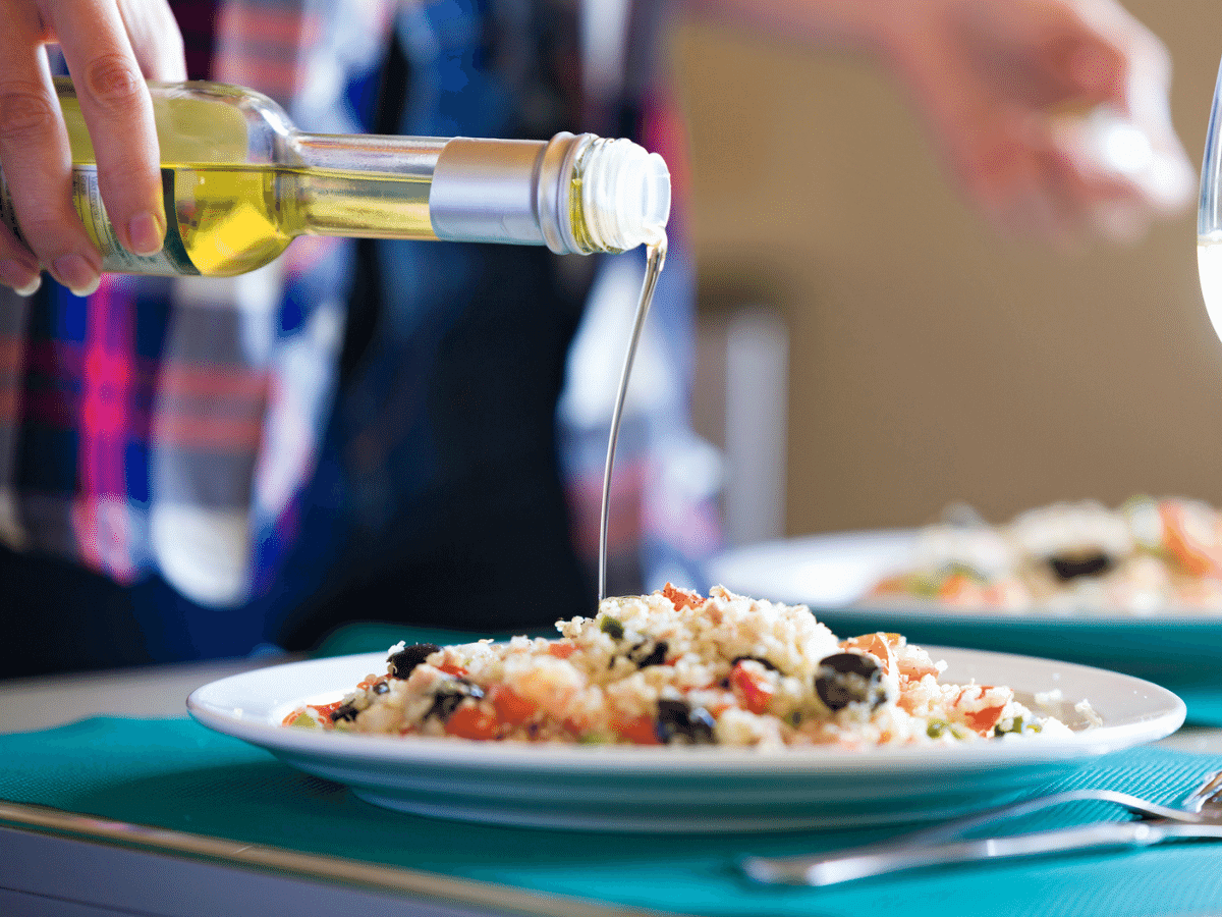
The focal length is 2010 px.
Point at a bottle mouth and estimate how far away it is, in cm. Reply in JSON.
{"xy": [623, 195], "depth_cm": 58.4}
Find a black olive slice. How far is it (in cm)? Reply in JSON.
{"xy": [849, 681], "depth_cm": 52.3}
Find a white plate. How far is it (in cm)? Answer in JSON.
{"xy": [685, 771], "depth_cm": 46.4}
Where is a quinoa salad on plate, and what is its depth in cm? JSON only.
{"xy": [680, 683], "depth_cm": 52.9}
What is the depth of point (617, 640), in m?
0.56
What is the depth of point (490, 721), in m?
0.52
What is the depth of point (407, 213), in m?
0.62
